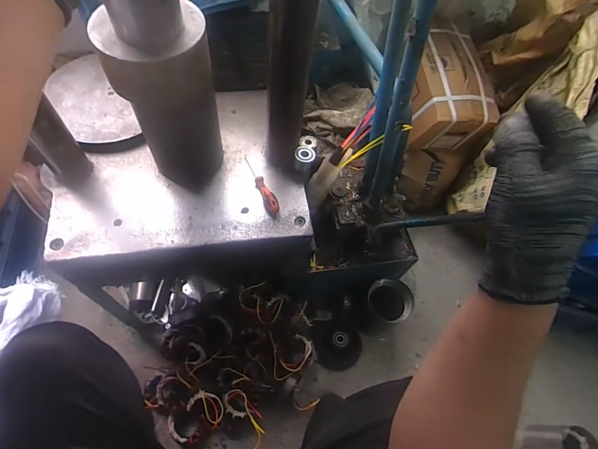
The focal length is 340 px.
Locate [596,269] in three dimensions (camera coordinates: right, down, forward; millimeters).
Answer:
(731, 115, 864)

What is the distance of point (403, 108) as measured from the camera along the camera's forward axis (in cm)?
55.3

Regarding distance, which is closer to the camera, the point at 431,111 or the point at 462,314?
the point at 462,314

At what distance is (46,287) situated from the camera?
707mm

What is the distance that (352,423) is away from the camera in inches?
20.21

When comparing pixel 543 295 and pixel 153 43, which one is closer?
pixel 543 295

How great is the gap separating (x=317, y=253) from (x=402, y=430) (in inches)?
18.77

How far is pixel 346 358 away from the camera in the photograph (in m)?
0.941

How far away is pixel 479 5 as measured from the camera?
1214 millimetres

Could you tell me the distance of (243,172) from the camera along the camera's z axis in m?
0.677

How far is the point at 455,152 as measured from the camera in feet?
3.509

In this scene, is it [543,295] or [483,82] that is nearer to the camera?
[543,295]

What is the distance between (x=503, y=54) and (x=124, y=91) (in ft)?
3.561

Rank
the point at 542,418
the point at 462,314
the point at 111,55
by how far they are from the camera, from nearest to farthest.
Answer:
the point at 462,314 < the point at 111,55 < the point at 542,418

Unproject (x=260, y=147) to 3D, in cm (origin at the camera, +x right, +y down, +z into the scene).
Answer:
(-8.2, -15.7, 71.5)

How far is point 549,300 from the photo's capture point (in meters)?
0.261

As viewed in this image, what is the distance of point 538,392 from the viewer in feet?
3.615

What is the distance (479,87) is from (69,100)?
1033mm

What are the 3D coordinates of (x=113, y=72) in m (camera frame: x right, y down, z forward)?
(-0.245, -0.198, 0.453)

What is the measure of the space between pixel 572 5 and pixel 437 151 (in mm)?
426

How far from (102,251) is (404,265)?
676 millimetres

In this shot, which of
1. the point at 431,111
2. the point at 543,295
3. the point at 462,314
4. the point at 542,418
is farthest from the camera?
the point at 542,418

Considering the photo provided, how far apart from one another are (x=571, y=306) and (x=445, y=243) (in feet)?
1.293
